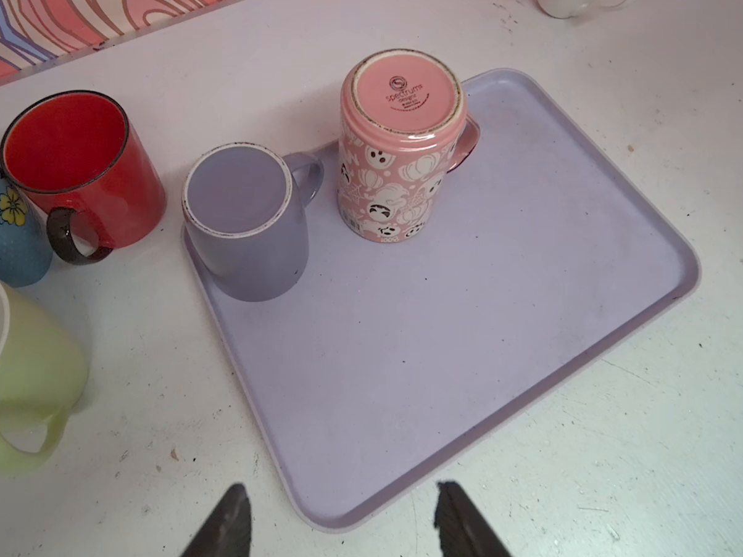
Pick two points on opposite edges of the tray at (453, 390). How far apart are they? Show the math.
Physical span ~ 38.6 cm
Edges: (248, 399), (601, 153)
Span in pixels = sqrt((601 - 248)**2 + (399 - 153)**2) = 430 px
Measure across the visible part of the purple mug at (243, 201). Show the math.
Physical span ~ 11.2 cm
Edges: (238, 142), (252, 301)
Span in pixels = sqrt((252 - 238)**2 + (301 - 142)**2) = 160 px
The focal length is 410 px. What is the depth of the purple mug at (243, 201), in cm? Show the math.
Depth = focal length * physical span / span in pixels = 410 * 11.2 / 160 = 28.7 cm
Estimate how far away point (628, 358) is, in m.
0.328
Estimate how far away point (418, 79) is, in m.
0.285
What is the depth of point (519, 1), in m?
0.500
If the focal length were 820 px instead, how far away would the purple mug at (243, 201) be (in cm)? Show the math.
Depth = focal length * physical span / span in pixels = 820 * 11.2 / 160 = 57.4 cm
